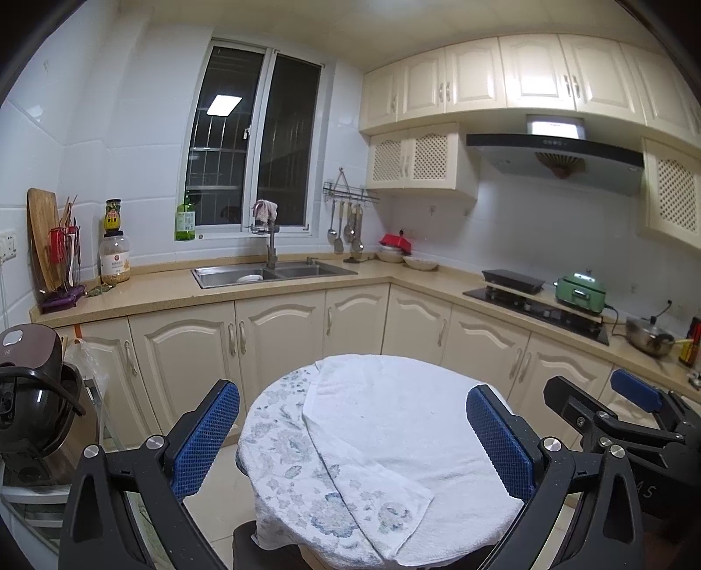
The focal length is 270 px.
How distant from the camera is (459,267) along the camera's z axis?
1.916 m

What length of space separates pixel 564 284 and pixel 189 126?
2.224 m

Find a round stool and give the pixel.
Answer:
(460, 482)

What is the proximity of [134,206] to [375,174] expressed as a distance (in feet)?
5.927

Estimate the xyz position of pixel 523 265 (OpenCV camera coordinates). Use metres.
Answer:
(1.129, -0.191, 1.506)

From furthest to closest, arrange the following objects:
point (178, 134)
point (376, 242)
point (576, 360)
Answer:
point (376, 242) → point (178, 134) → point (576, 360)

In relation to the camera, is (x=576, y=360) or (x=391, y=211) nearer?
(x=576, y=360)

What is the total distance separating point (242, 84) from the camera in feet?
4.435

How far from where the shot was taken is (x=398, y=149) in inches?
74.15

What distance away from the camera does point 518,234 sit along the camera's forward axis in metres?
1.507

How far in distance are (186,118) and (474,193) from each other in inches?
77.90

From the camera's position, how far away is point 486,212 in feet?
5.550

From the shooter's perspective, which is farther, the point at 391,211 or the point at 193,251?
the point at 391,211

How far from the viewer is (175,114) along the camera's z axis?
1122 millimetres

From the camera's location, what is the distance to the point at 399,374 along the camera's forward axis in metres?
0.552

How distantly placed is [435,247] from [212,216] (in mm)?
1646

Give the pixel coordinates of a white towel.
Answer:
(394, 421)

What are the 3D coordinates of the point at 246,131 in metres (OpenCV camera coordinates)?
(-0.684, -1.092, 1.503)

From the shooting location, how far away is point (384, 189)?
2.074 m
